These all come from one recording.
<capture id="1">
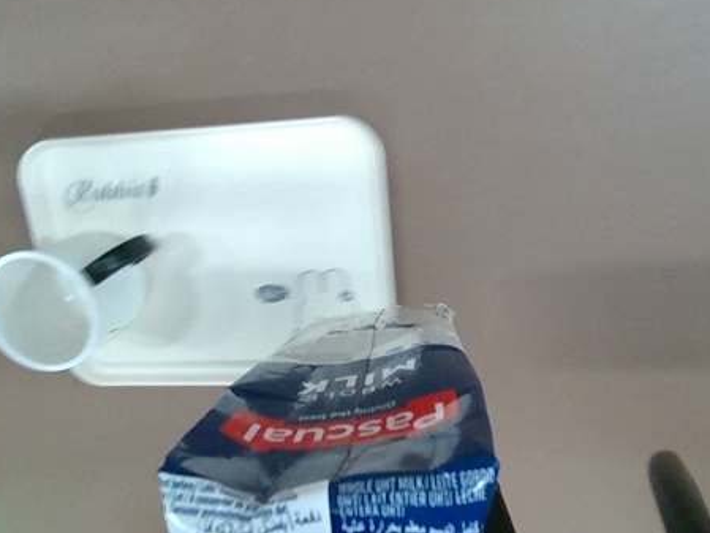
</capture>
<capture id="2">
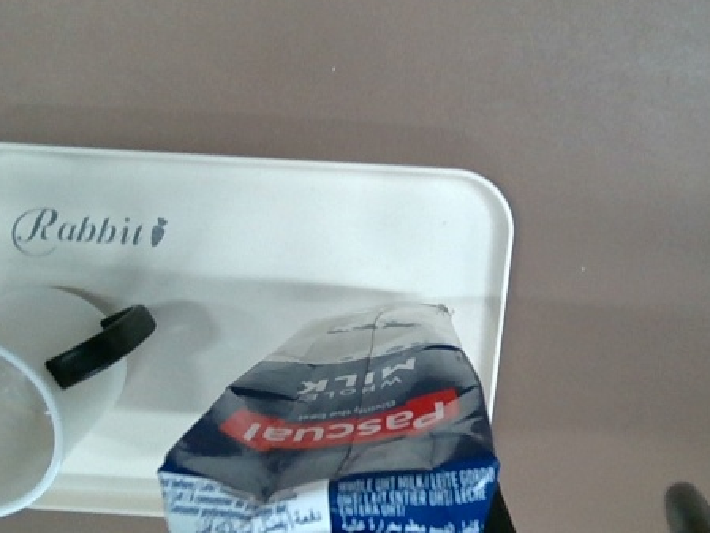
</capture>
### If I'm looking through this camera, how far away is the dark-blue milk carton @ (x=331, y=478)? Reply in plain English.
The distance from the camera to the dark-blue milk carton @ (x=331, y=478) comes out to 100 millimetres.

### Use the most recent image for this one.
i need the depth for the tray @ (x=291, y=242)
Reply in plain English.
The tray @ (x=291, y=242) sits 341 millimetres from the camera.

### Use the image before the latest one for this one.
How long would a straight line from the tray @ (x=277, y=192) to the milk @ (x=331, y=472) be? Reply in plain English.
The direct distance between the tray @ (x=277, y=192) and the milk @ (x=331, y=472) works out to 404 millimetres.

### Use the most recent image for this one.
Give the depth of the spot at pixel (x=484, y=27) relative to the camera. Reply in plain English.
From where the picture was taken, the spot at pixel (x=484, y=27) is about 311 millimetres away.

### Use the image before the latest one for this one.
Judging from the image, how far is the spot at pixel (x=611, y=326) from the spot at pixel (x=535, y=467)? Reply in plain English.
Measured point to point, the spot at pixel (x=611, y=326) and the spot at pixel (x=535, y=467) are 145 millimetres apart.

